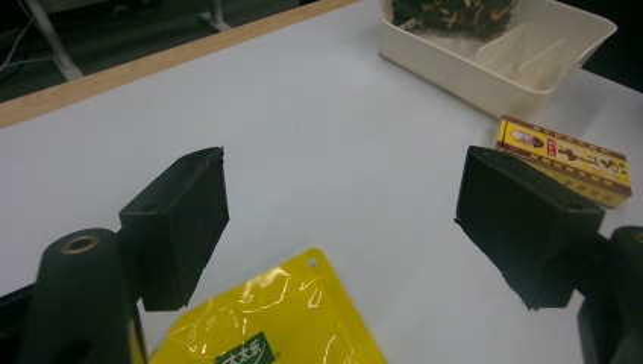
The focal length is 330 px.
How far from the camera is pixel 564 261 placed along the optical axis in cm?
7.5

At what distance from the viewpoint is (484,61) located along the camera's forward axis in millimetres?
396

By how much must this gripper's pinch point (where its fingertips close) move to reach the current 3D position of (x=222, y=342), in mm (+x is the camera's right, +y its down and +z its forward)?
(-65, 102, 92)

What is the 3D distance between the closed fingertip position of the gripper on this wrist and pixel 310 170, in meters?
0.202

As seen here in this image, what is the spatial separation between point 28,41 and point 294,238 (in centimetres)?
197.9

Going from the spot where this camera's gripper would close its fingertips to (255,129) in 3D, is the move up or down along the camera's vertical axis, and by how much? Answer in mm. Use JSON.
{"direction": "up", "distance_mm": 49}

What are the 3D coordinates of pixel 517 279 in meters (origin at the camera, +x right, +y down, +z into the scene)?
(0.050, 0.025, 0.083)

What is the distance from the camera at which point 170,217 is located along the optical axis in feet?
0.232

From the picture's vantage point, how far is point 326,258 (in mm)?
236

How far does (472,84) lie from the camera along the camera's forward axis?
373 millimetres

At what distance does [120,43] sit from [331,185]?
5.872 feet

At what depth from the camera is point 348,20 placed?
0.525 m

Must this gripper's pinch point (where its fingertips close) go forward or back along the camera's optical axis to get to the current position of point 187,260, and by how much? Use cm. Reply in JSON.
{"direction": "back", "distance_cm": 2.9}

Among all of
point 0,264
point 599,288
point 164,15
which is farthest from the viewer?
point 164,15

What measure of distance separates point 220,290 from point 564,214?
21.1cm

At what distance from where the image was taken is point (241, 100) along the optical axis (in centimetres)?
36.7

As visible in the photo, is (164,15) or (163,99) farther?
(164,15)

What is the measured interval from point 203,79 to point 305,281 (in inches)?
10.97

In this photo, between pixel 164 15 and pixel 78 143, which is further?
pixel 164 15

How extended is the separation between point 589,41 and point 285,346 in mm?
465

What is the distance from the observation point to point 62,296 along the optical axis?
0.054 metres

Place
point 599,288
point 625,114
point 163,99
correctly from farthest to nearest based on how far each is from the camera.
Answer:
1. point 625,114
2. point 163,99
3. point 599,288

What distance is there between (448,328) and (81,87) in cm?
44.3

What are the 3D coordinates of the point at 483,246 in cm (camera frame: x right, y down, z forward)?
(4.7, 1.9, 9.5)

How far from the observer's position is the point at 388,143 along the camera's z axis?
1.126 ft

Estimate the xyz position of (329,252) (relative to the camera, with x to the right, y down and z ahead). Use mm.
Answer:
(6, 54, 255)

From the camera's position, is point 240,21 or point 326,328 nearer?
point 326,328
